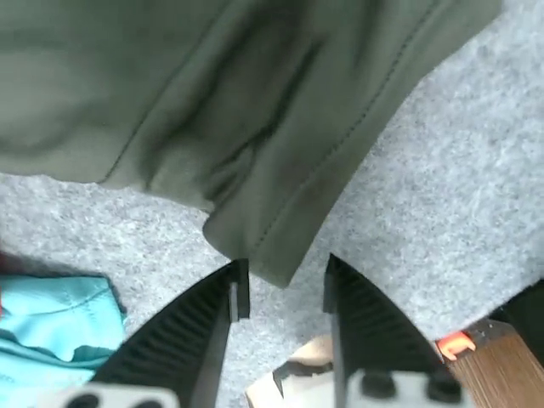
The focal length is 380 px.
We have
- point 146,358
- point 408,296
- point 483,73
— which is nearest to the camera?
point 146,358

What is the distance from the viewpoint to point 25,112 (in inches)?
4.80

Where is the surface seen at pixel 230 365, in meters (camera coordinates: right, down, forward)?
(-0.024, 0.094, 0.227)

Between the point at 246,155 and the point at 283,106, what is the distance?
0.022m

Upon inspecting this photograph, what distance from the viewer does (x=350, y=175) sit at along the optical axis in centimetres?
15.6

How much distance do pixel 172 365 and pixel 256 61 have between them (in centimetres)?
9.5

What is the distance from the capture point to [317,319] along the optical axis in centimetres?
20.8

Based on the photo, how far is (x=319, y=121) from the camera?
139 mm

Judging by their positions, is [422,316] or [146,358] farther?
[422,316]

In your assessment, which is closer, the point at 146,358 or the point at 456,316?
the point at 146,358

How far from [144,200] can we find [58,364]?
3.66 inches

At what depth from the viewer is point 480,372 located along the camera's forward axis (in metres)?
0.351

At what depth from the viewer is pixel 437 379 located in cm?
7.8

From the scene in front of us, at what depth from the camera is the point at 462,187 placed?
0.168 m

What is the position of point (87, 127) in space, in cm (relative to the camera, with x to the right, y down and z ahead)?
(-6.1, -2.6, 12.8)

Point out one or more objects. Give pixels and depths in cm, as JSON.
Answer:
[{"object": "teal cloth", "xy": [51, 323], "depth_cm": 16.6}]

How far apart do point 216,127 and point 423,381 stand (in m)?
0.101

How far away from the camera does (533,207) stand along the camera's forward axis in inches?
7.09
